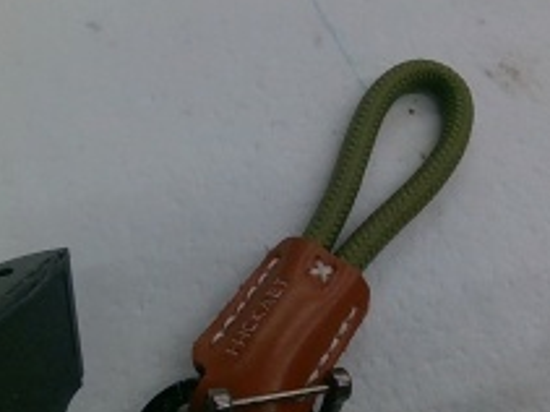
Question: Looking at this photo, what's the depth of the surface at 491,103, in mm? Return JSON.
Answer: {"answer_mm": 158}

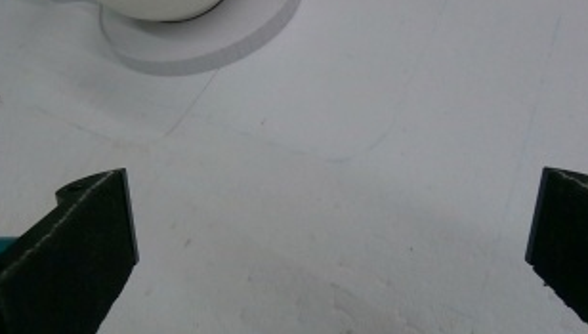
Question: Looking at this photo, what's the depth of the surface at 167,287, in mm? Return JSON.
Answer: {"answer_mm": 220}

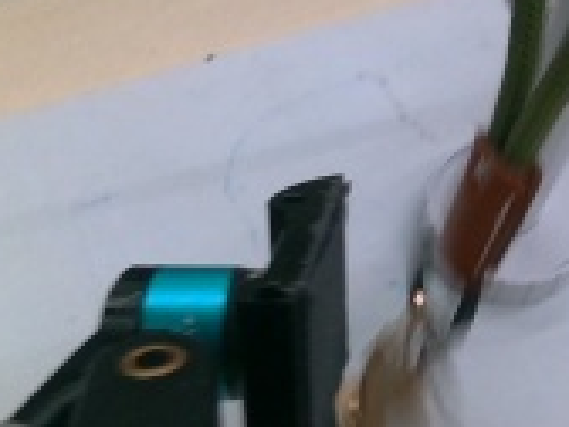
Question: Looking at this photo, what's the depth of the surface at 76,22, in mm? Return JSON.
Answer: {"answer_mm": 333}

